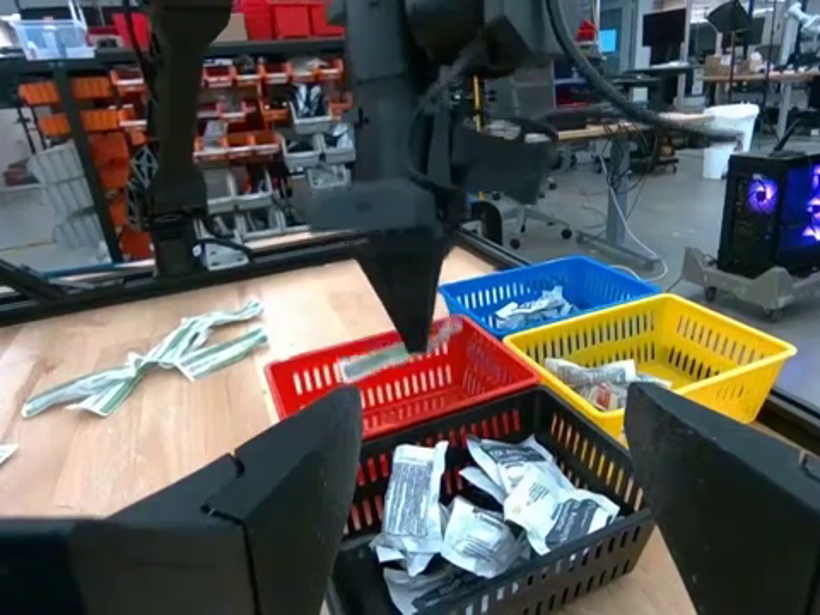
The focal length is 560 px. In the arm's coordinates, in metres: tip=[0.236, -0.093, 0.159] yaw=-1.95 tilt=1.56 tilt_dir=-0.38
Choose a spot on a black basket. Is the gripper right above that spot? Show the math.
Black basket: pixel (566, 573)
Going straight down, the gripper lands: below the picture
Gap right in the picture ≈ 0.035 m
Gap up in the picture ≈ 0.088 m
Picture right, in the arm's axes = (cos(yaw), sin(yaw)) = (cos(-1.95), sin(-1.95)) = (-0.370, -0.929)
Picture up, in the arm's axes = (-sin(yaw), cos(yaw)) = (0.929, -0.370)
Move = gap right × picture right + gap up × picture up = 0.035 × (-0.370, -0.929) + 0.088 × (0.929, -0.370) = (0.069, -0.065) m
New position = tip + move = (0.236, -0.093) + (0.069, -0.065) = (0.305, -0.158) m
Length of the move = √(0.069² + (-0.065)²) = 0.095 m
Lined up (within 0.02 m)? 0.095 ≥ 0.02, so no
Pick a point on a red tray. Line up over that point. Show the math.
Red tray: pixel (467, 373)
Going straight down, the gripper lands: below the picture
Gap right in the picture ≈ 0.001 m
Gap up in the picture ≈ 0.277 m
Picture right, in the arm's axes = (cos(yaw), sin(yaw)) = (cos(-1.95), sin(-1.95)) = (-0.370, -0.929)
Picture up, in the arm's axes = (-sin(yaw), cos(yaw)) = (0.929, -0.370)
Move = gap right × picture right + gap up × picture up = 0.001 × (-0.370, -0.929) + 0.277 × (0.929, -0.370) = (0.257, -0.103) m
New position = tip + move = (0.236, -0.093) + (0.257, -0.103) = (0.493, -0.196) m
Length of the move = √(0.257² + (-0.103)²) = 0.277 m
Lined up before the move (within 0.02 m)? 0.277 ≥ 0.02, so no
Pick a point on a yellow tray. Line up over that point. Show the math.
Yellow tray: pixel (711, 359)
Going straight down, the gripper lands: below the picture
Gap right in the picture ≈ 0.174 m
Gap up in the picture ≈ 0.259 m
Picture right, in the arm's axes = (cos(yaw), sin(yaw)) = (cos(-1.95), sin(-1.95)) = (-0.370, -0.929)
Picture up, in the arm's axes = (-sin(yaw), cos(yaw)) = (0.929, -0.370)
Move = gap right × picture right + gap up × picture up = 0.174 × (-0.370, -0.929) + 0.259 × (0.929, -0.370) = (0.176, -0.257) m
New position = tip + move = (0.236, -0.093) + (0.176, -0.257) = (0.412, -0.350) m
Length of the move = √(0.176² + (-0.257)²) = 0.311 m
Lined up before the move (within 0.02 m)? 0.311 ≥ 0.02, so no
